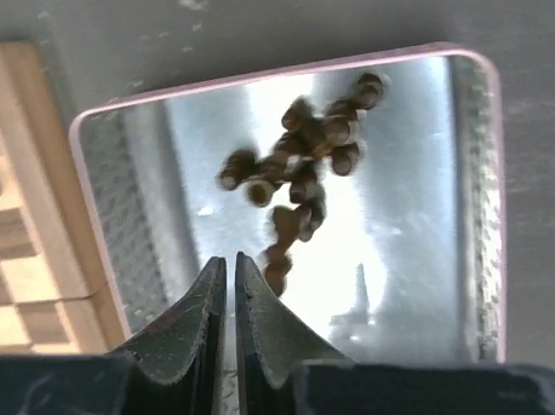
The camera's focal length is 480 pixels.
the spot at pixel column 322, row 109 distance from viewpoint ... 9 in
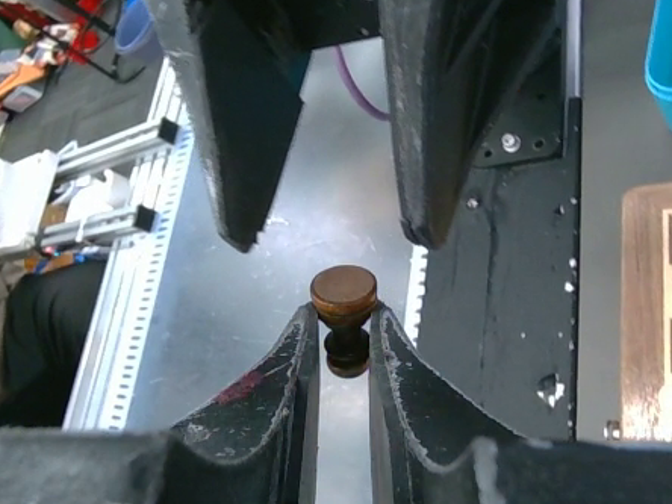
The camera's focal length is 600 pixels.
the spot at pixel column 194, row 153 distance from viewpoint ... 29 in
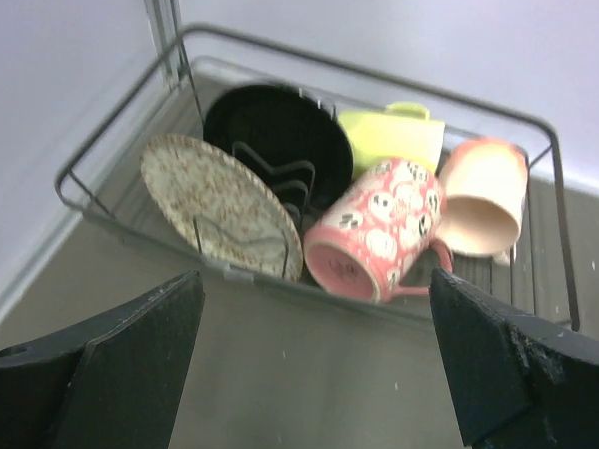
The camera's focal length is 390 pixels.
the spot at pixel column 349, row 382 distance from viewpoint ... 14 in
